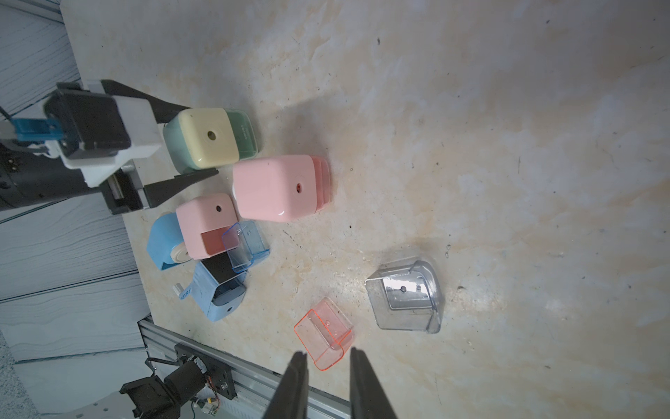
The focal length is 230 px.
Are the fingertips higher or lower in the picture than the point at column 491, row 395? higher
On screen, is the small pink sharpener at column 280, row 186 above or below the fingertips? above
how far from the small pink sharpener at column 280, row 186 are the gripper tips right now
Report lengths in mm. approx. 133 mm
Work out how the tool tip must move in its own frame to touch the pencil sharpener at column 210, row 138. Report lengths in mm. left 123 mm, up 53 mm and forward 184 mm
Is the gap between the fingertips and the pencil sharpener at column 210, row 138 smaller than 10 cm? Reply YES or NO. NO
